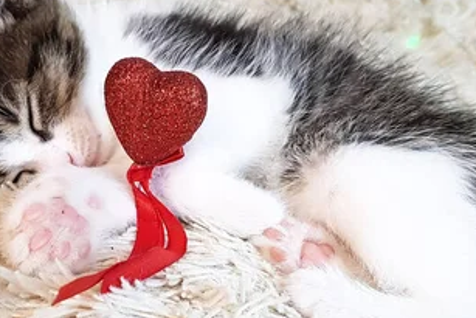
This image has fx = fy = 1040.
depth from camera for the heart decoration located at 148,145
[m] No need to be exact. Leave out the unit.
0.32
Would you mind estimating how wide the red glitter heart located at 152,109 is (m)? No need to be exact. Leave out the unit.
0.03
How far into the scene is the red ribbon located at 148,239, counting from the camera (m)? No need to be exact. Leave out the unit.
0.33
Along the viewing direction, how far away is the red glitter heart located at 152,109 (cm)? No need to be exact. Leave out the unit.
31
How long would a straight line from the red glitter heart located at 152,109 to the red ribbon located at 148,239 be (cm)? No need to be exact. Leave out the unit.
4
